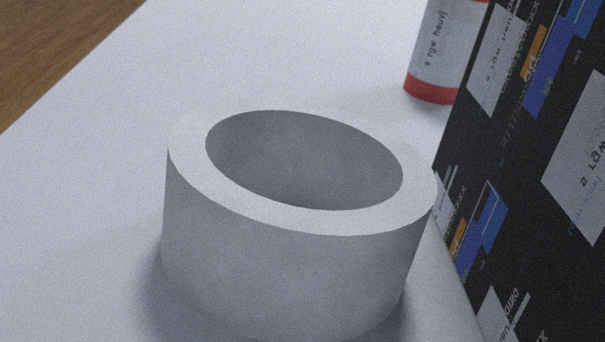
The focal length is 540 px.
further back: point 595,187 or point 519,296 ... point 519,296
farther object (point 267,18 | point 415,239) ... point 267,18
depth of point 250,276 ... 17 centimetres
direct distance point 526,241–point 267,18 ... 42 centimetres
